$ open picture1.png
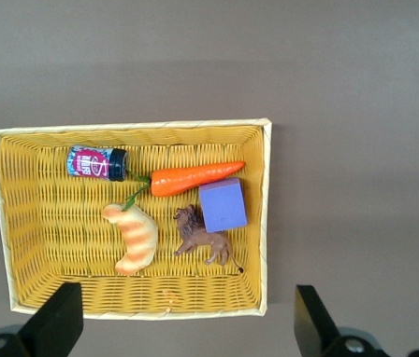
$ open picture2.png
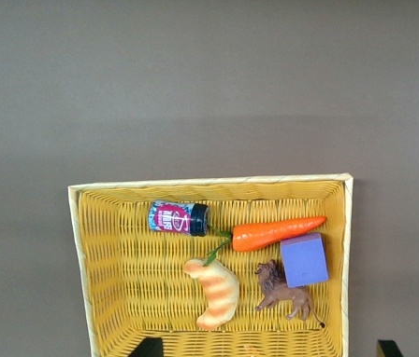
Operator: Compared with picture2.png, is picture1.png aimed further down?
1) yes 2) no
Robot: 1)
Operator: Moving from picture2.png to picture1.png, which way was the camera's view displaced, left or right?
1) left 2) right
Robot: 2)
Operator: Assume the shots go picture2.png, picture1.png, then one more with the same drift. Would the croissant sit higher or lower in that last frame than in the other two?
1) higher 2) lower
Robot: 1)
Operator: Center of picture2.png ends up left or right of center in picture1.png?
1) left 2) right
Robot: 1)
